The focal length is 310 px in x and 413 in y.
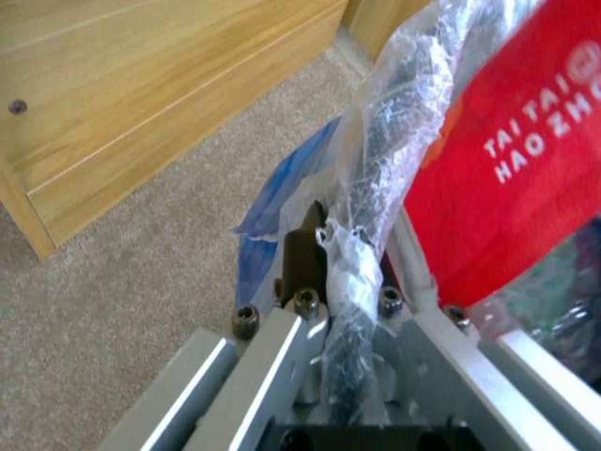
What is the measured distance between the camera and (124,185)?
330 millimetres

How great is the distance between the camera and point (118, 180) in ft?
1.048

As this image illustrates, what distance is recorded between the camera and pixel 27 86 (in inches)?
10.55

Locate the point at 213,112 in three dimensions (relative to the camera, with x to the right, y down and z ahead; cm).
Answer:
(-11.2, -11.3, 39.4)

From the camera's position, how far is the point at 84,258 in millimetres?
310

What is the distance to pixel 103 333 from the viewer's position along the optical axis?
0.293 meters

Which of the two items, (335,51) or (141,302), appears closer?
(141,302)

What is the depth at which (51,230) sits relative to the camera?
11.09 inches

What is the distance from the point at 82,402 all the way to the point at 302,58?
0.468 meters

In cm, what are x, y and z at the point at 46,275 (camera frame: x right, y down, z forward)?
(-24.6, 3.4, 29.3)

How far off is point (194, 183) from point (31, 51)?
17.7cm

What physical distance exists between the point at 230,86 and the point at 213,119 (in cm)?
4.0

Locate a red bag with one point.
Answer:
(519, 144)

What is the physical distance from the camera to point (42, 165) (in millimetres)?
249

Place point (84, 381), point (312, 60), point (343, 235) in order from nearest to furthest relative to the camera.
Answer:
point (343, 235) → point (84, 381) → point (312, 60)

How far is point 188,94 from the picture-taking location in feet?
1.103

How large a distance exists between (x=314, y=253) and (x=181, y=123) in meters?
0.296
